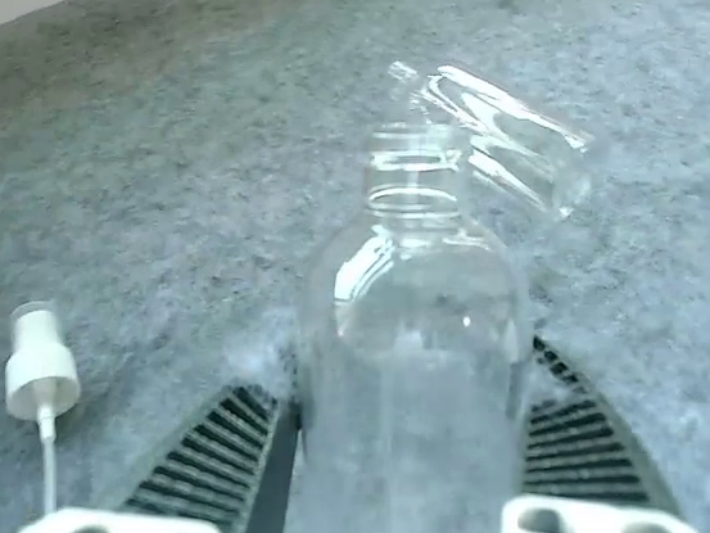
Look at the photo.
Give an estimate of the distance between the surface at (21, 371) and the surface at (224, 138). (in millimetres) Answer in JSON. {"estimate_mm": 153}
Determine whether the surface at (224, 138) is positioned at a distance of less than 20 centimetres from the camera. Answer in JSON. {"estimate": false}
